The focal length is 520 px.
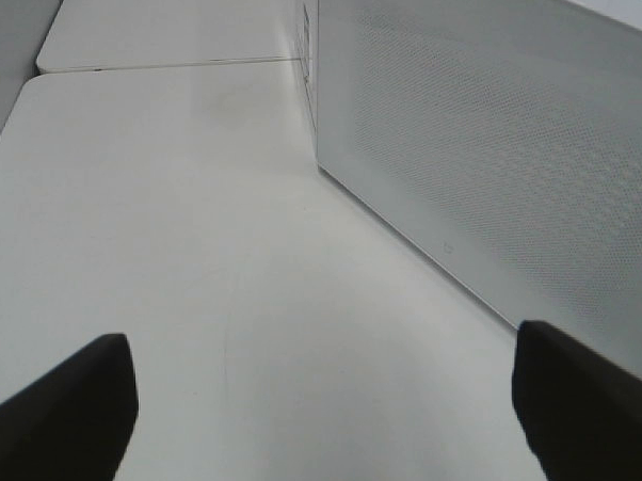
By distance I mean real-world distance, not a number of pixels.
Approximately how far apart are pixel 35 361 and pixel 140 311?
0.081 m

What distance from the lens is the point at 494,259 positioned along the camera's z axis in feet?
1.310

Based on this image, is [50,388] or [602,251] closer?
[50,388]

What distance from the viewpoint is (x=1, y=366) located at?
0.404m

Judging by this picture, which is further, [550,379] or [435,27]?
[435,27]

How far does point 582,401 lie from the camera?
0.094 metres

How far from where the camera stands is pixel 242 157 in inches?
22.44

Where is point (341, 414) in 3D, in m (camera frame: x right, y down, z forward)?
(0.015, 0.123, 0.379)

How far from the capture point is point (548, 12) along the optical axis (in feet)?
0.905

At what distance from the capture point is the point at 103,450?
4.18 inches

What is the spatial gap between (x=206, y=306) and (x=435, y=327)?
189 millimetres

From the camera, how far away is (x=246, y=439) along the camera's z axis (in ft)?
1.204

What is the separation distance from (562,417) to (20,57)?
75.3cm

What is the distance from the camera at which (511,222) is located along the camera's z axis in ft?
1.203

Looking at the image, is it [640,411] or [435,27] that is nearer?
[640,411]

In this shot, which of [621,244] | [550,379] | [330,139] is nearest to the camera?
[550,379]

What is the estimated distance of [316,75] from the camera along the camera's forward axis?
48.0cm

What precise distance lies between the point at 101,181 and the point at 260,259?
7.88 inches

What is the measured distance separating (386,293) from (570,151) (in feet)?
0.640

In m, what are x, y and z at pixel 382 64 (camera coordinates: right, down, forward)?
(0.047, -0.134, 0.397)

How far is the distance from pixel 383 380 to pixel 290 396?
7.0cm

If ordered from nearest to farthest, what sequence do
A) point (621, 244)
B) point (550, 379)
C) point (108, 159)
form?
point (550, 379) → point (621, 244) → point (108, 159)

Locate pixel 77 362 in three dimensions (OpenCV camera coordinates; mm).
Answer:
(-47, 23, 102)
